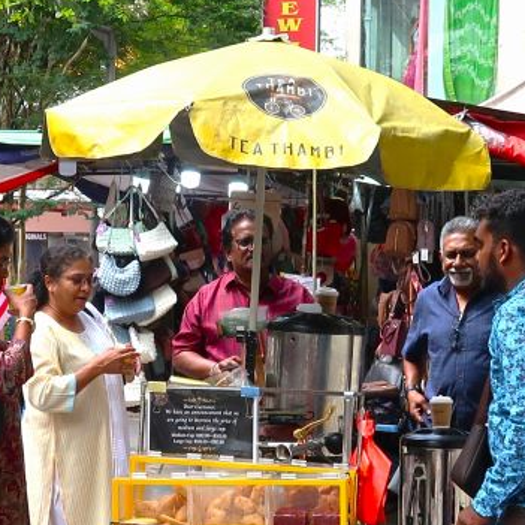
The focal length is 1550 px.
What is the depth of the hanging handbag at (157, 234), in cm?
893.8
